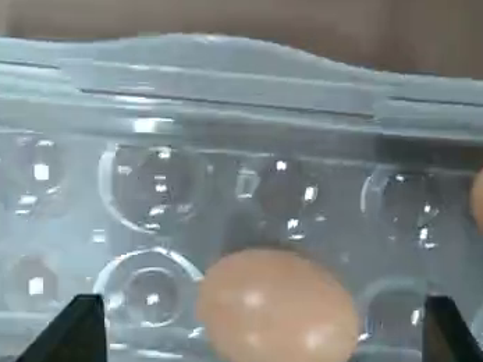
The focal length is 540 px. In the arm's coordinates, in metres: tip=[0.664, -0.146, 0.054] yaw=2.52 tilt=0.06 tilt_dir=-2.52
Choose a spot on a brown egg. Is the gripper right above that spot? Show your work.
Brown egg: at (276, 315)
Spot straight below the gripper: (271, 273)
Offset right in the picture ~ 0.002 m
Offset up in the picture ~ -0.011 m
Picture right, in the arm's axes = (cos(yaw), sin(yaw)) = (cos(2.52), sin(2.52)) = (-0.813, 0.582)
Picture up, in the arm's axes = (-sin(yaw), cos(yaw)) = (-0.582, -0.813)
Move = offset right * picture right + offset up * picture up = 0.002 * (-0.813, 0.582) + (-0.011) * (-0.582, -0.813) = (0.005, 0.010) m
New position = tip + move = (0.664, -0.146) + (0.005, 0.010) = (0.669, -0.136) m
Distance to move = sqrt(0.005**2 + 0.010**2) = 0.011 m
Lined up (within 0.02 m)? 0.011 < 0.02, so yes
